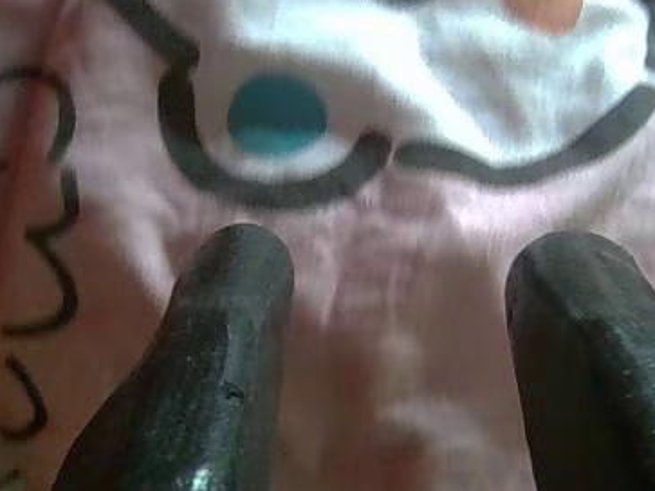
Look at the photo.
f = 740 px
How far away from the viewer does the spot at pixel x=361, y=156 sit in millimetres?
190 mm, roughly.
Which of the spot at pixel x=284, y=262 or the spot at pixel x=143, y=47 is the shorter distance from the camera?
The spot at pixel x=284, y=262 is nearer the lens.
Measure the spot at pixel x=127, y=269 to the spot at pixel x=143, y=47, straight line. Use millimetres.
62 mm
How far into the scene is the spot at pixel x=253, y=197, counting from the camera in millimetres?
It's 190 mm away.
More than 300 mm between the camera and the spot at pixel x=488, y=120?
no
What's the range from the camera to the spot at pixel x=221, y=44 in millimetres?
The depth is 198 mm.
